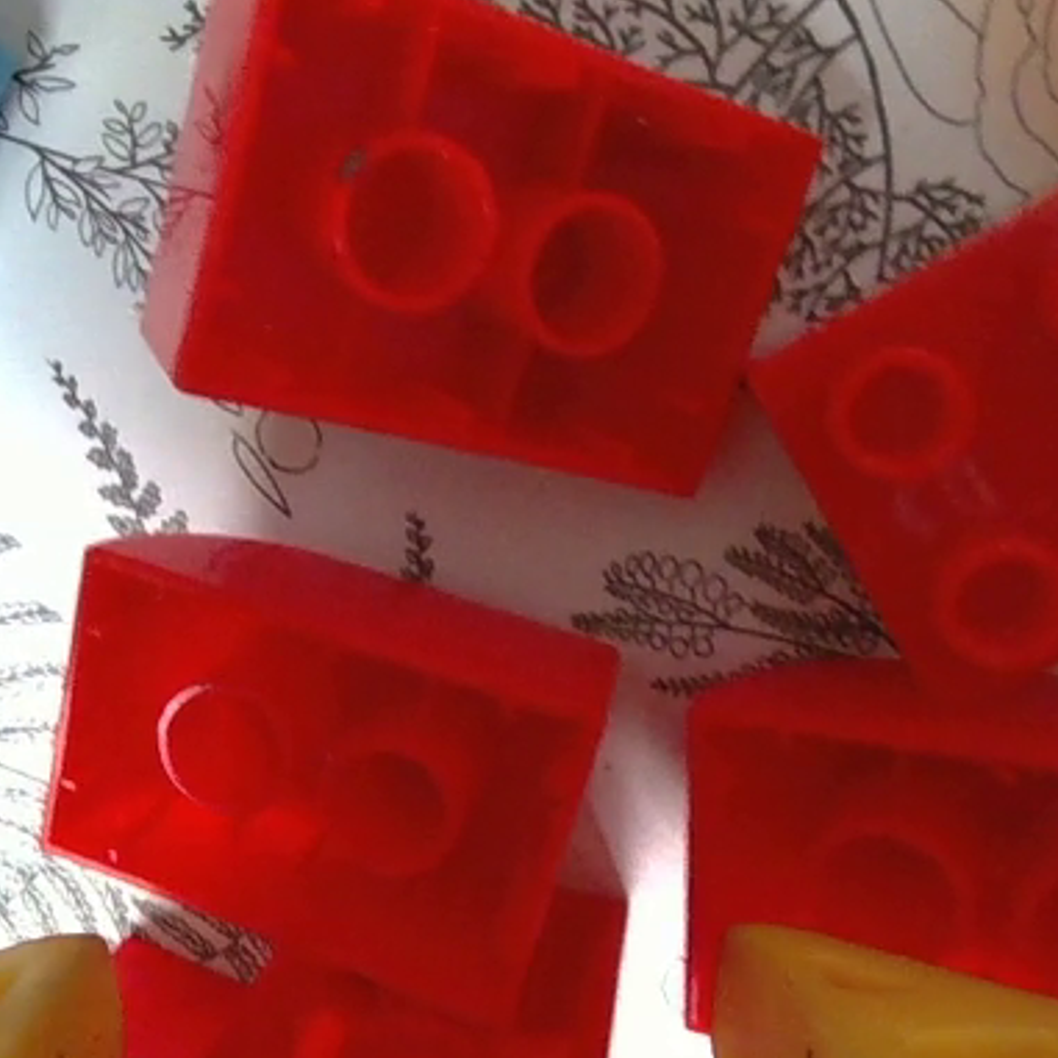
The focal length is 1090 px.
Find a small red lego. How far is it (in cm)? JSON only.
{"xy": [459, 231], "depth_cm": 8.2}
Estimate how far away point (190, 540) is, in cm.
11.0
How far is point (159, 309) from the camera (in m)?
0.087
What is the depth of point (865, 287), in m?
0.097
